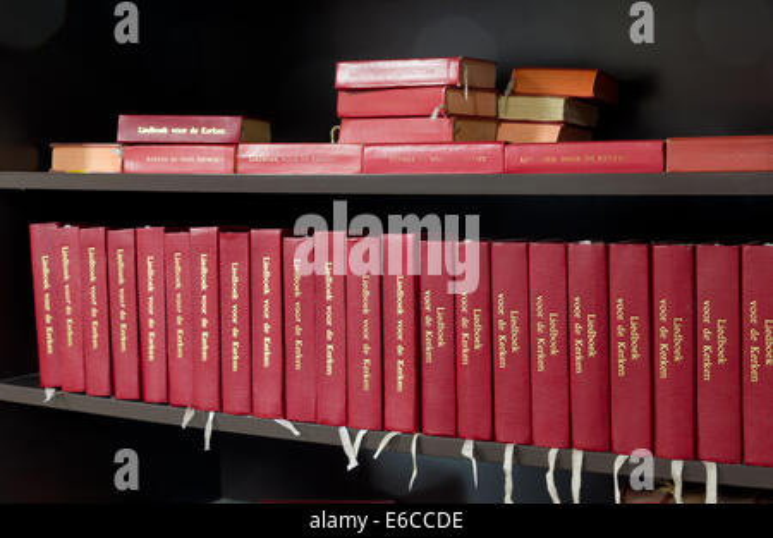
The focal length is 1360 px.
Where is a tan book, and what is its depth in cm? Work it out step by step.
Position in the image: (547, 110)
Opposite edges: (499, 105), (596, 114)
Size in pixels = sqrt((596 - 499)**2 + (114 - 105)**2) = 97 px
Real size ~ 9.8 cm
Distance = focal length * real size / size in pixels = 1360 * 9.8 / 97 = 137.4 cm
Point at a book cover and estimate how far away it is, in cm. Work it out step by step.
Position in the image: (674, 351)
Opposite edges: (672, 244), (675, 458)
Size in pixels = sqrt((675 - 672)**2 + (458 - 244)**2) = 214 px
Real size ~ 18.9 cm
Distance = focal length * real size / size in pixels = 1360 * 18.9 / 214 = 120.1 cm
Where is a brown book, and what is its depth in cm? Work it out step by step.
Position in the image: (566, 83)
Opposite edges: (512, 76), (617, 90)
Size in pixels = sqrt((617 - 512)**2 + (90 - 76)**2) = 106 px
Real size ~ 10.7 cm
Distance = focal length * real size / size in pixels = 1360 * 10.7 / 106 = 137.3 cm
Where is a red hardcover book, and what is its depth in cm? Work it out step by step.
Position in the image: (718, 353)
Opposite edges: (717, 244), (720, 461)
Size in pixels = sqrt((720 - 717)**2 + (461 - 244)**2) = 217 px
Real size ~ 19.1 cm
Distance = focal length * real size / size in pixels = 1360 * 19.1 / 217 = 119.7 cm
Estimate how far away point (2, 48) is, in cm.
143.7
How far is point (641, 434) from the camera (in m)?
1.23
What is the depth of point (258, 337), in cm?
135.3
